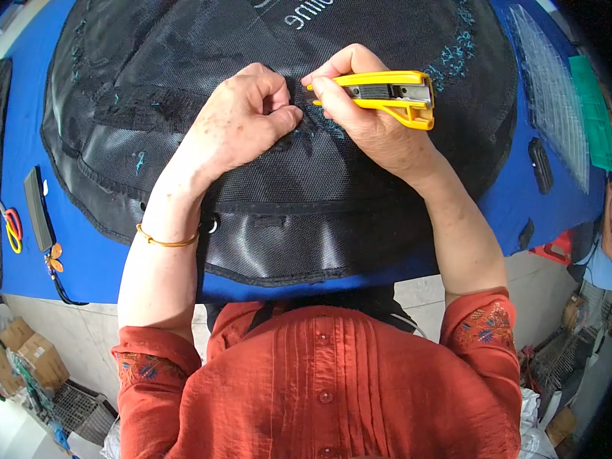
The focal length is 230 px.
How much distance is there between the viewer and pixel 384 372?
0.18 meters

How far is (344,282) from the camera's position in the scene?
285 millimetres

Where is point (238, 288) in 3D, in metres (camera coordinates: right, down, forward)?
(-0.084, 0.074, 0.278)

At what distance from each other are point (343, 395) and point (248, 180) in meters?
0.24

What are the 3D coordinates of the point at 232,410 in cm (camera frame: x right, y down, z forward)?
(-5.7, 15.1, 14.5)

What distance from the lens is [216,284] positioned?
10.89 inches

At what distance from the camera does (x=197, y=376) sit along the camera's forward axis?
168 mm

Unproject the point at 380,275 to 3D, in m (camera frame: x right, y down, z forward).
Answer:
(0.097, 0.058, 0.287)

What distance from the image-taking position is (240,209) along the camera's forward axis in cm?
25.3

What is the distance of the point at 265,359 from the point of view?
19.0cm

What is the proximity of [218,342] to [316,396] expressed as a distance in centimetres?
23.0

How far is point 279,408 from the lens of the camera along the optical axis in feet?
0.49

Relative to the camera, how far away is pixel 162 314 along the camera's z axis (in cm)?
21.1

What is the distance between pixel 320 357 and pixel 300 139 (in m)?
0.22

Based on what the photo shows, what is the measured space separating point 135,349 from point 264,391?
148 mm

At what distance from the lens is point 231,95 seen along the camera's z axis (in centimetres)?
15.7

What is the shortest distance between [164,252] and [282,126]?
0.16 meters
